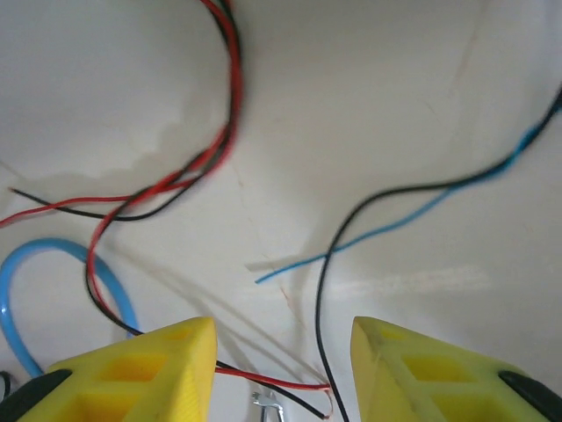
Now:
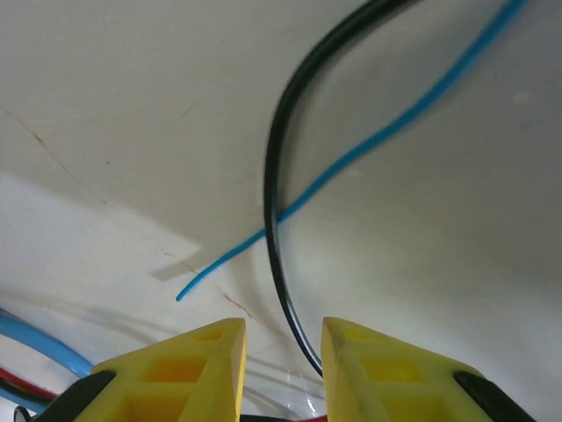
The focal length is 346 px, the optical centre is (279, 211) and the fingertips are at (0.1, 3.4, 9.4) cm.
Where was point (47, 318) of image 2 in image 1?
[141, 281]
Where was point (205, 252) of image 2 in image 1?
[287, 259]
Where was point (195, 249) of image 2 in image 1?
[282, 256]
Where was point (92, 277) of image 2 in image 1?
[204, 259]
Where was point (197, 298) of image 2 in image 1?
[264, 286]
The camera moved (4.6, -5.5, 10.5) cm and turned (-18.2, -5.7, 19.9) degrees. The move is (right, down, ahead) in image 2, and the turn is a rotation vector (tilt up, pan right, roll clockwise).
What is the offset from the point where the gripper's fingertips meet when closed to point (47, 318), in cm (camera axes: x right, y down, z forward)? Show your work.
Same point in image 1: (141, 281)
Lens distortion: small
With the camera's turn undone = (141, 281) rotated by (18.2, 5.7, -19.9) degrees = (194, 206)
Parallax in x = 194 - 47 = 147 px
Pixels from centre = 194 - 279 = -85 px
Depth = (focal length * move right - pixels from centre * move ahead) / parallax = (346 * 4.6 - (-85) * 10.5) / 147 = (1591.6 - (-892.5)) / 147 = 2484.1 / 147 = 16.9 cm
Right of the camera = (x - centre x) * depth / focal length = (47 - 279) * 16.9 / 346 = -11.3 cm
Down from the camera = (y - centre y) * depth / focal length = (318 - 211) * 16.9 / 346 = 5.2 cm
Offset = (right, down, depth) - fingertips = (-11.3, 5.2, 16.9) - (0.1, 3.4, 9.4) = (-11.4, 1.8, 7.5) cm
If I closed now, would that point be between the fingertips? no
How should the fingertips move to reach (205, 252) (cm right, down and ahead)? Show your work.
Same point in image 1: (287, 259)
Lens distortion: small
With the camera's turn undone = (287, 259) rotated by (18.2, 5.7, -19.9) degrees = (318, 138)
Parallax in y = 138 - 252 = -114 px
Pixels from centre = 138 - 211 = -73 px
Depth = (focal length * move down - pixels from centre * move ahead) / parallax = (346 * (-5.5) - (-73) * 10.5) / (-114) = (-1903 - (-766.5)) / (-114) = -1136.5 / (-114) = 10.0 cm
Right of the camera = (x - centre x) * depth / focal length = (205 - 279) * 10.0 / 346 = -2.1 cm
Down from the camera = (y - centre y) * depth / focal length = (252 - 211) * 10.0 / 346 = 1.2 cm
Offset = (right, down, depth) - fingertips = (-2.1, 1.2, 10.0) - (0.1, 3.4, 9.4) = (-2.2, -2.2, 0.6) cm
If I closed now, would that point be between the fingertips? maybe
